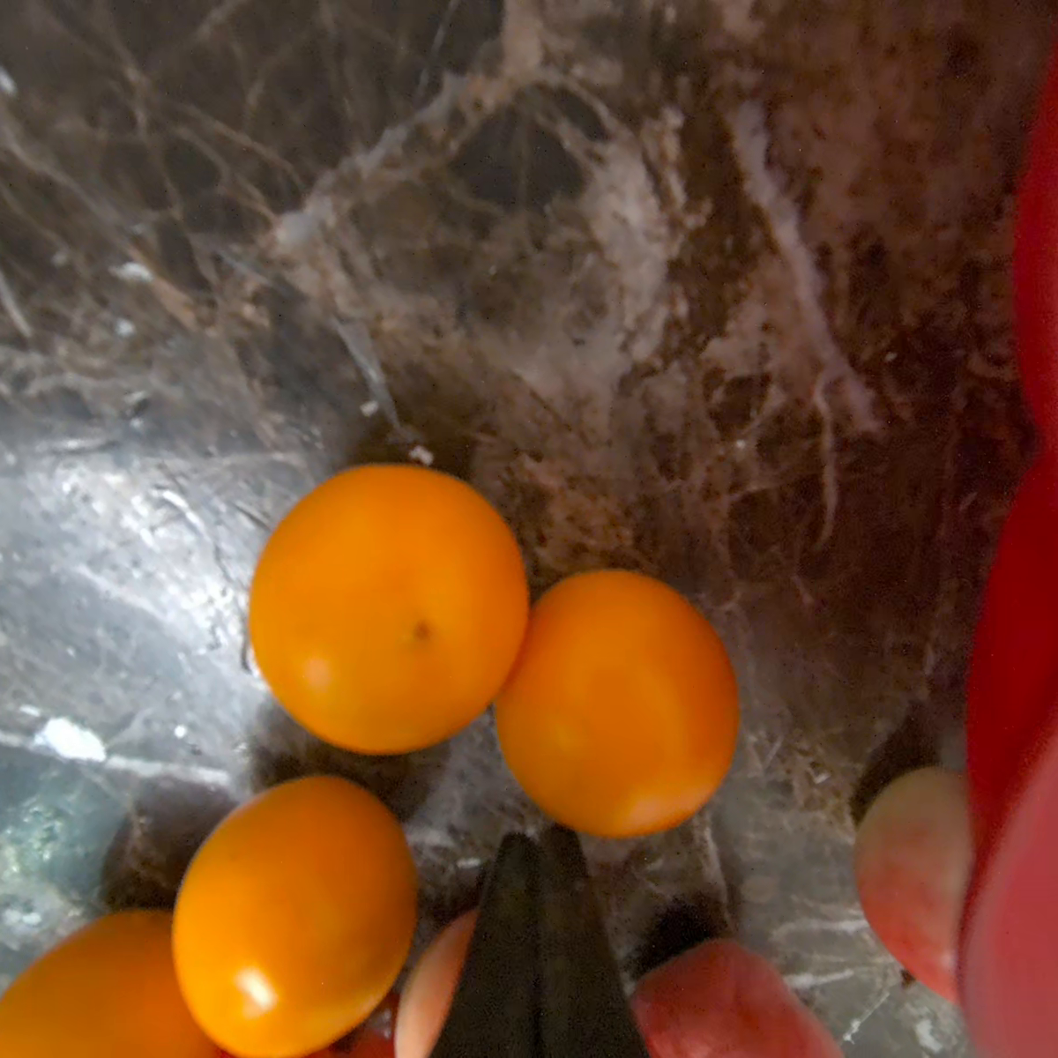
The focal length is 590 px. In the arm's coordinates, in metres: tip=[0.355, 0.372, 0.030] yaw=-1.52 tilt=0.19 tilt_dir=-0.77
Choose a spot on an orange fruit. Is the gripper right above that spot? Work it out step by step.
Orange fruit: at (390, 582)
Going straight down, the gripper lands at: (529, 796)
Error right in the picture ≈ -0.018 m
Error up in the picture ≈ 0.054 m
Picture right, in the arm's axes = (cos(yaw), sin(yaw)) = (cos(-1.52), sin(-1.52)) = (0.051, -0.999)
Picture up, in the arm's axes = (-sin(yaw), cos(yaw)) = (0.999, 0.051)
Move = error right × picture right + error up × picture up = -0.018 × (0.051, -0.999) + 0.054 × (0.999, 0.051) = (0.053, 0.021) m
Target = tip + move = (0.355, 0.372) + (0.053, 0.021) = (0.408, 0.393) m
Length of the move = √(0.053² + 0.021²) = 0.057 m
Lined up (within 0.02 m)? 0.057 ≥ 0.02, so no
